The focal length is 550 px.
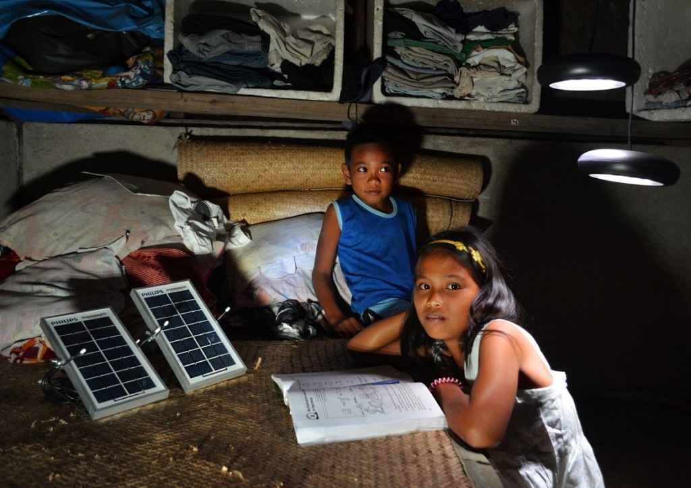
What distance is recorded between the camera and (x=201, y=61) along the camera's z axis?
2.40 meters

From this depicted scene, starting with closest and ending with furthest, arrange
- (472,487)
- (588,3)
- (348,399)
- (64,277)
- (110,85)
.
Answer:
(472,487) → (348,399) → (64,277) → (110,85) → (588,3)

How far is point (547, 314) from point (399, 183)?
1.29 m

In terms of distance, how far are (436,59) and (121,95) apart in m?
1.47

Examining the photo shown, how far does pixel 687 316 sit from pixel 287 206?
8.42 feet

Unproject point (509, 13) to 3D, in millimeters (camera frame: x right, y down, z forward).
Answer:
(836, -1175, 2775)

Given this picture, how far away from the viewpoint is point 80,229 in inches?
86.0

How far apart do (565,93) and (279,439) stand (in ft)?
9.15

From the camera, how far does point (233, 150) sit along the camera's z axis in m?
2.66

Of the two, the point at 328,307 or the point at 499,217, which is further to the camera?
the point at 499,217

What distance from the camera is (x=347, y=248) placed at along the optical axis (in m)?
2.51

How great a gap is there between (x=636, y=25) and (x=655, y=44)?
0.15m

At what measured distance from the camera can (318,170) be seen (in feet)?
8.93

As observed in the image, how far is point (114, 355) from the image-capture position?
1503 millimetres

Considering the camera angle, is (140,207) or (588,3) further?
(588,3)

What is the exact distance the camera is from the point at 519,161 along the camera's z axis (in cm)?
319

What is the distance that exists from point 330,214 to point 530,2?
1.51m

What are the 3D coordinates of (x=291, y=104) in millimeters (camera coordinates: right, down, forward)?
(-259, -662, 2596)

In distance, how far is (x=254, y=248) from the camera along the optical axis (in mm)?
2496

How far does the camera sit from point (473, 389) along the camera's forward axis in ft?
4.42

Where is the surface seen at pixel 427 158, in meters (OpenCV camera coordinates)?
(0.43, -0.45, 2.87)

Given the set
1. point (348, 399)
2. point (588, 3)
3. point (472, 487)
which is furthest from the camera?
point (588, 3)

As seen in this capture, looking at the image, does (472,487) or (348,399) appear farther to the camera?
(348,399)
